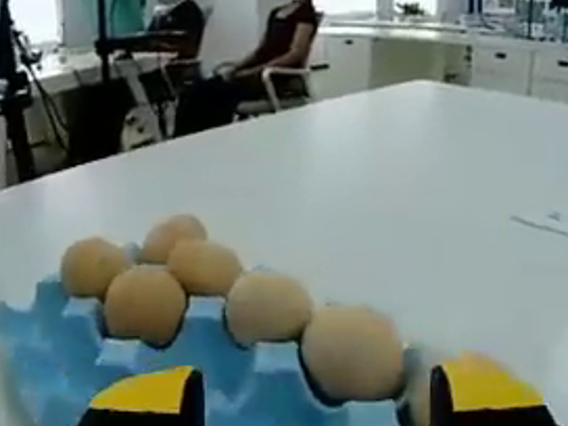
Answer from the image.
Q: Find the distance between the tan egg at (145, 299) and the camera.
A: 7.3 inches
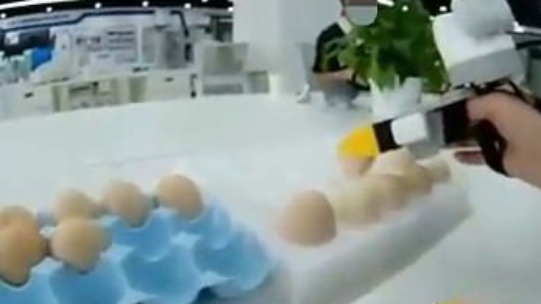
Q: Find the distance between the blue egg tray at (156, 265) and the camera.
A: 8.2 inches
